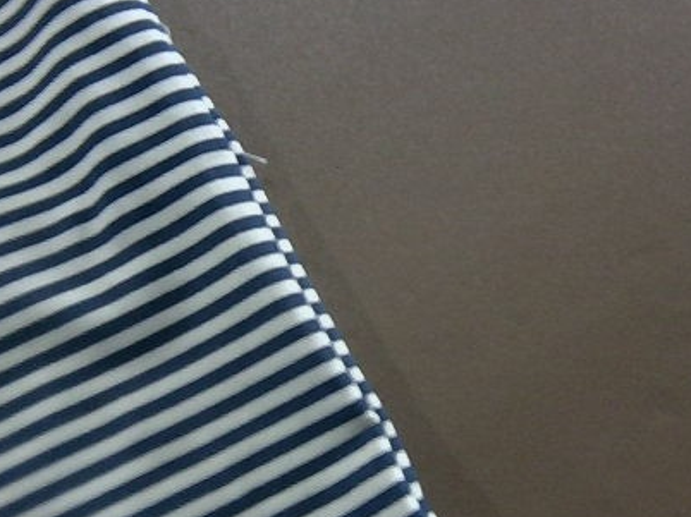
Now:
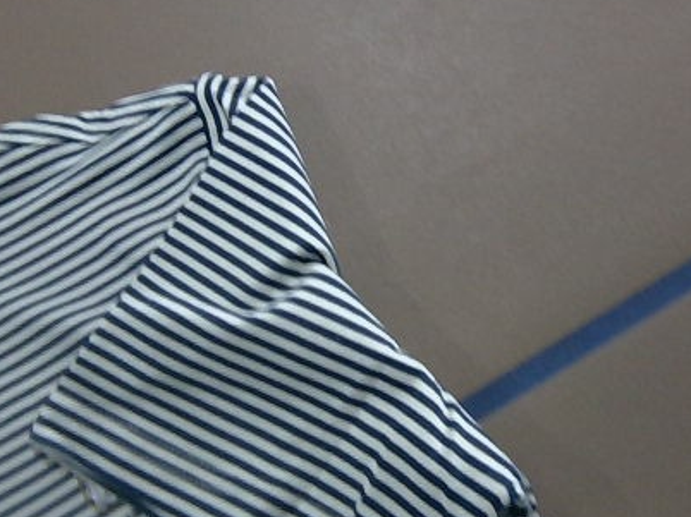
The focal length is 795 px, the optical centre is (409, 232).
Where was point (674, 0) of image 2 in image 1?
out of view
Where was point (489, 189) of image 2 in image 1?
out of view
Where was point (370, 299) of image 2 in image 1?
out of view
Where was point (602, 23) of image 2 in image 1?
out of view
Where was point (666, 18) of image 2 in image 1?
out of view
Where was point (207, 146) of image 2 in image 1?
out of view
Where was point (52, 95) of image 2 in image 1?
out of view
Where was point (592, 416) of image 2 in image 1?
out of view
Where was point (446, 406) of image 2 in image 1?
out of view
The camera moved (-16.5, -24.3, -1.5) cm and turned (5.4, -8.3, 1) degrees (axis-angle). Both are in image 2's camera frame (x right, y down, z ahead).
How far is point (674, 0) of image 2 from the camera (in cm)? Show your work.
Same point in image 1: out of view, so can't triangulate
Estimated depth: about 33.2 cm
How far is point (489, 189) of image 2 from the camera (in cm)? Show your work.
Same point in image 1: out of view, so can't triangulate
Estimated depth: about 31.2 cm
